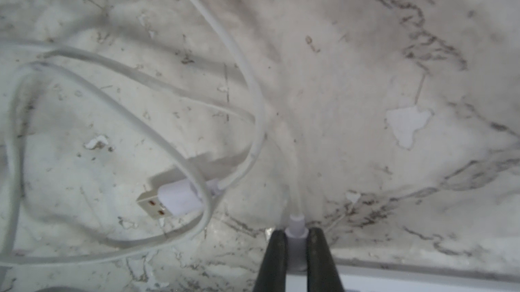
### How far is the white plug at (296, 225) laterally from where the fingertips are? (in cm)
0.2 centimeters to the right.

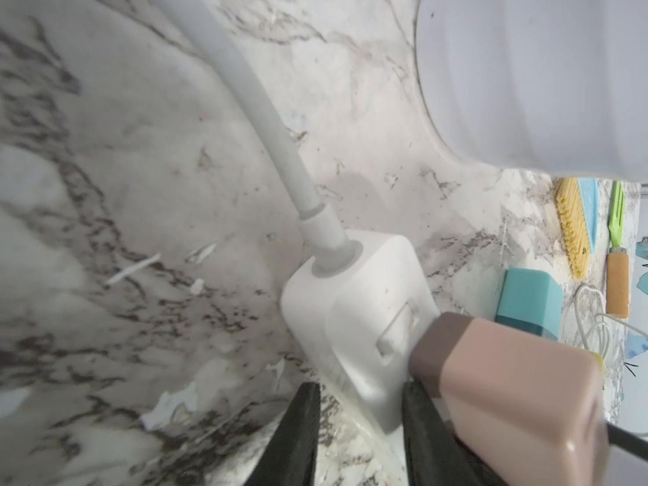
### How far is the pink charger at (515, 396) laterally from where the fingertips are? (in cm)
4.0 centimeters to the right.

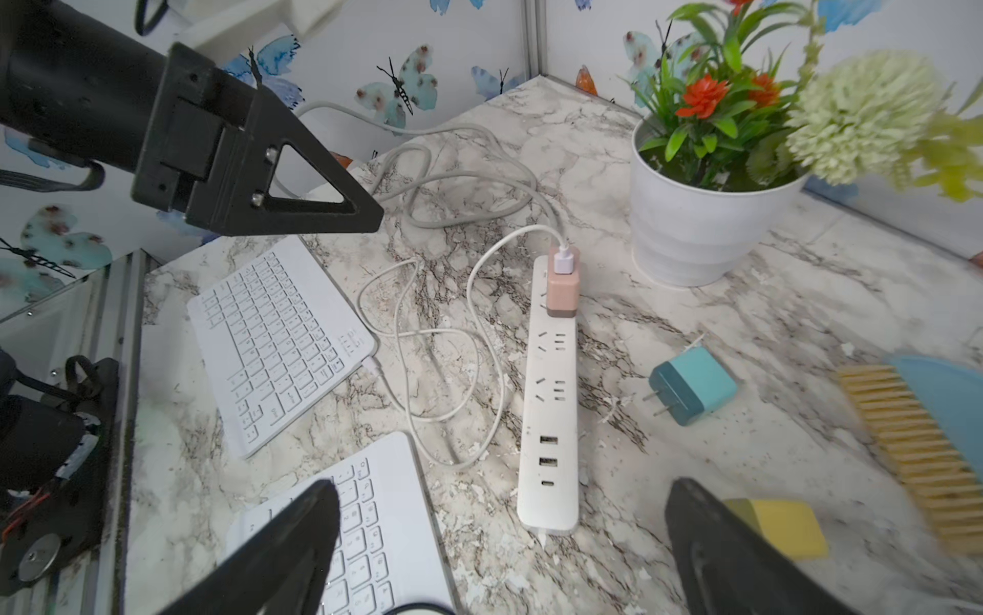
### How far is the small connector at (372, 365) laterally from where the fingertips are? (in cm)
11.9 centimeters to the left.

